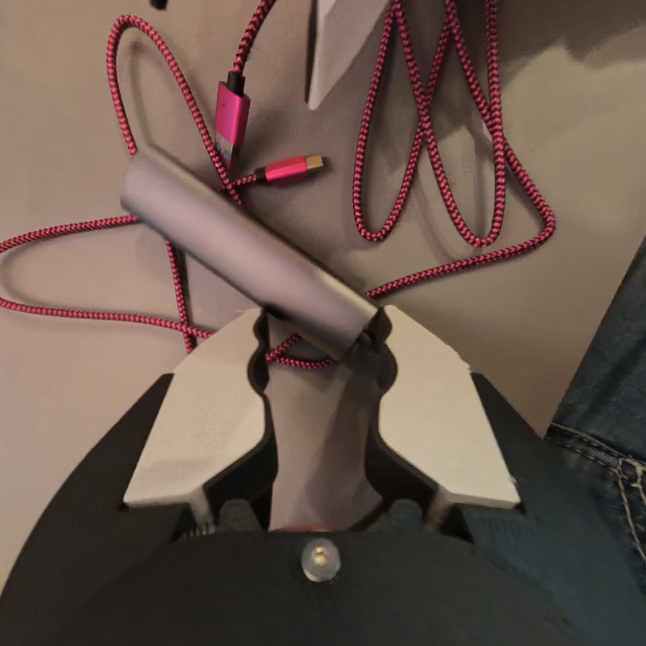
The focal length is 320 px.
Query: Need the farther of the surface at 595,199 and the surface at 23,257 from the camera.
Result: I'd go with the surface at 23,257.
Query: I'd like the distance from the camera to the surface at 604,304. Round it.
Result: 14cm, roughly.
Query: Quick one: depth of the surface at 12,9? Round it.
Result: That's 15cm.
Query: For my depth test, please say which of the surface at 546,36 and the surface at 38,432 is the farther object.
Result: That would be the surface at 38,432.
